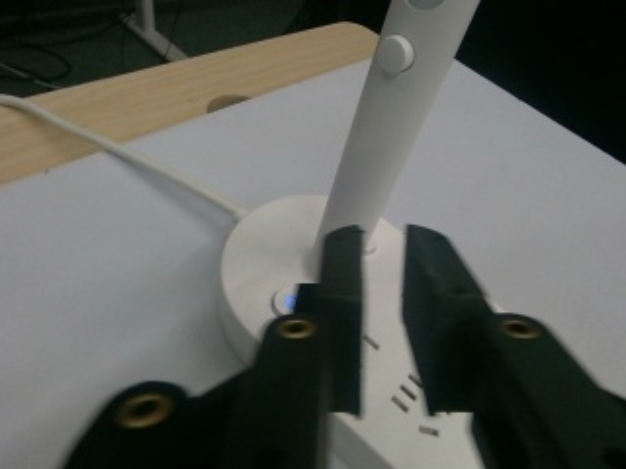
Of point column 370, row 348 and point column 425, row 213, which lies nearer to the camera? Answer in JSON.
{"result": "point column 370, row 348"}
How much more depth does point column 55, row 198 have than point column 284, row 352, in mm? Answer in JSON.
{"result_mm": 169}
So how far away from us is point column 267, row 313 in this picture, in mm? Answer in JSON.
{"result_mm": 179}
Roughly how far is point column 460, row 301 from point column 370, row 348 in the actual scene, in mm? Answer in JSON.
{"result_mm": 108}
Compute the norm of the vector from point column 267, row 313 to point column 55, row 198. I need it in mm. Answer in JSON.
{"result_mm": 139}
Which object lies further away from the lens, point column 595, row 327 or point column 460, row 301? Answer in JSON.
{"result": "point column 595, row 327"}
